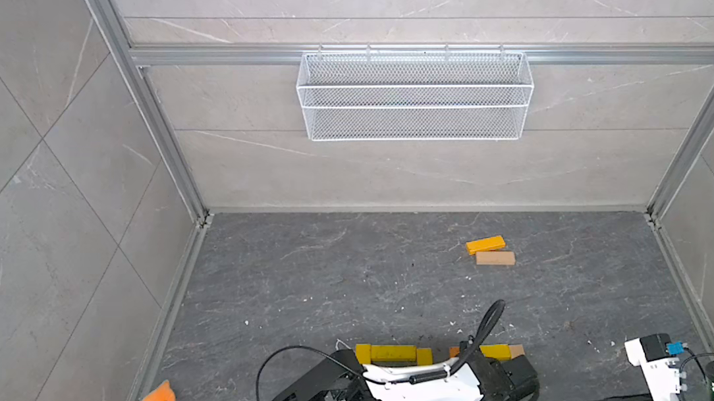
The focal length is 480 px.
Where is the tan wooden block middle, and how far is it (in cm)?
(486, 258), 112.2 cm
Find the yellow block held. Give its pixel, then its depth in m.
(379, 353), 0.962 m
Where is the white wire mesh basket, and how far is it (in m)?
(480, 103), 0.898 m
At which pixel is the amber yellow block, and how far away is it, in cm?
(496, 242), 116.2 cm
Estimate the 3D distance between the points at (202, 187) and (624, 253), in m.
1.049
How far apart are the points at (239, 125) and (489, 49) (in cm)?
56.4
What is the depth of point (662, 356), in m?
0.577
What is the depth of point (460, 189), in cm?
121.9
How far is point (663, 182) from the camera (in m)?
1.201
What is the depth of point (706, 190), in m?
1.073
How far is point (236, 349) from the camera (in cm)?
98.1
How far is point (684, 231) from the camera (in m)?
1.188
